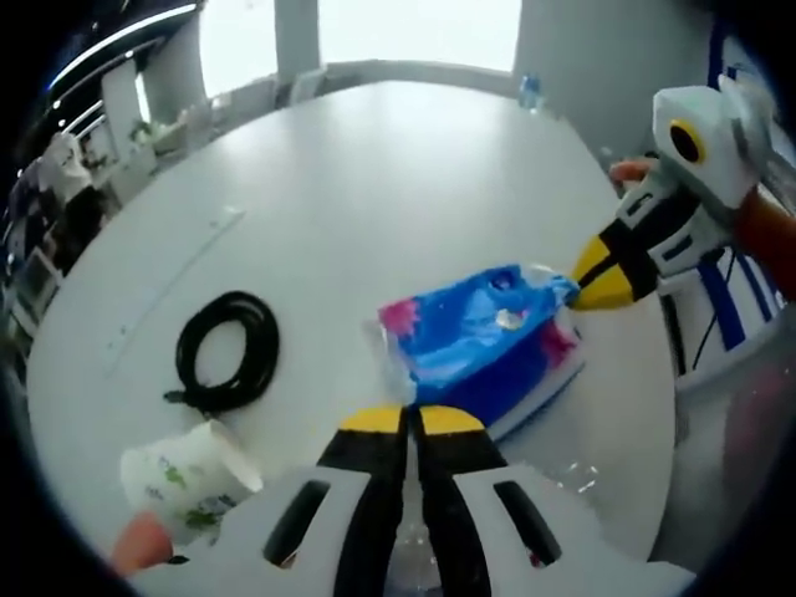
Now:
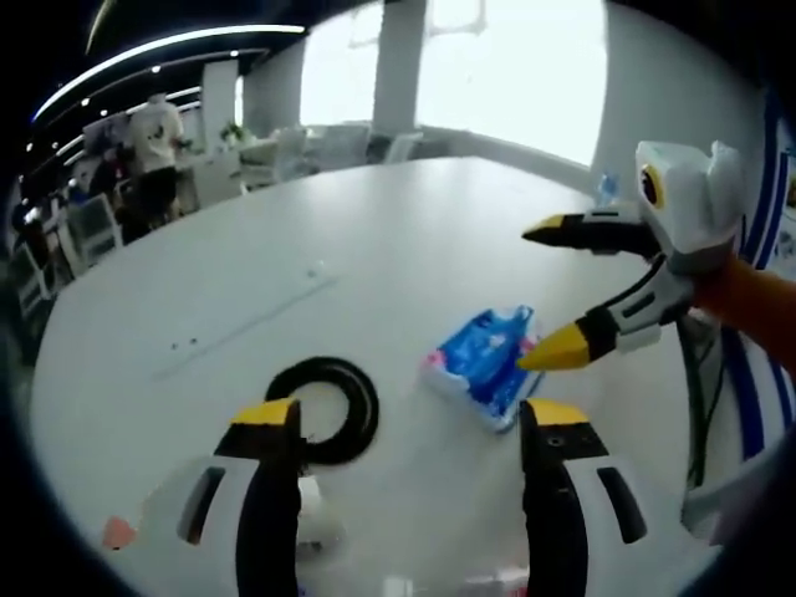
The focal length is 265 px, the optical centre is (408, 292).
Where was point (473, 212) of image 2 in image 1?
[380, 124]
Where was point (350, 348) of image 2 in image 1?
[252, 282]
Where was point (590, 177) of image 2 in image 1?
[512, 81]
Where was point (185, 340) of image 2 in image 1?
[118, 332]
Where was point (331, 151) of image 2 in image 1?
[240, 113]
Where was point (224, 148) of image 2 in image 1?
[136, 148]
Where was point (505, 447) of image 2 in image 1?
hidden
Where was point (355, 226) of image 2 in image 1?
[255, 167]
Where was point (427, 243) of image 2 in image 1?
[328, 160]
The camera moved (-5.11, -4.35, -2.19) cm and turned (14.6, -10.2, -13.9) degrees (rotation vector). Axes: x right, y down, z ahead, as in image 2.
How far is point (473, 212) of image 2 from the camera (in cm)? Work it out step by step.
Match in image 1: (380, 124)
Lens distortion: too large to triangulate
Estimated depth ≈ 66.2 cm
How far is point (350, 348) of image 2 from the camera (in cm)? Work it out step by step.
Match in image 1: (252, 282)
Lens distortion: too large to triangulate
Estimated depth ≈ 27.4 cm
